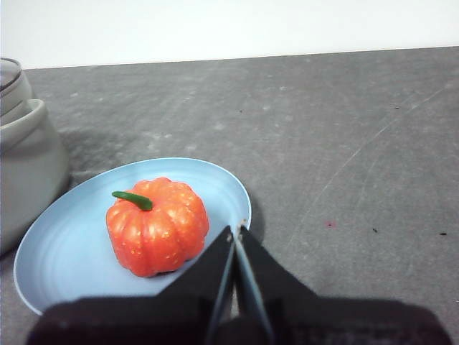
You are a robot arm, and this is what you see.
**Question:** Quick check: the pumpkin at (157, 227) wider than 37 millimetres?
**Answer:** yes

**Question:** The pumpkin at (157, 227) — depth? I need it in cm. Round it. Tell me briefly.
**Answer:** From the viewpoint of this photo, the pumpkin at (157, 227) is 23 centimetres away.

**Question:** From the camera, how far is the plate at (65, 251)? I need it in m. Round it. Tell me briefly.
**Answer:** The distance from the camera to the plate at (65, 251) is 0.29 metres.

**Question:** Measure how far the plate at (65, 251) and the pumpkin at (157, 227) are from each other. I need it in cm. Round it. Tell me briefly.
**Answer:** The plate at (65, 251) and the pumpkin at (157, 227) sit about 12 centimetres from each other.

